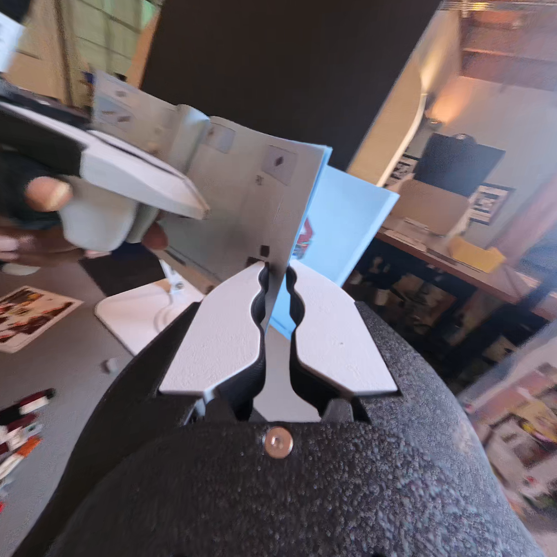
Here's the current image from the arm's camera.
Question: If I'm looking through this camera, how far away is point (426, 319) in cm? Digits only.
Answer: 218.7

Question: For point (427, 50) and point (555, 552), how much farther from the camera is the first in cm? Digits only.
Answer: 310.1

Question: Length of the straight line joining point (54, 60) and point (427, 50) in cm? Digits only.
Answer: 590.6

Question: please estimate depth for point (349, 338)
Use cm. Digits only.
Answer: 7.9

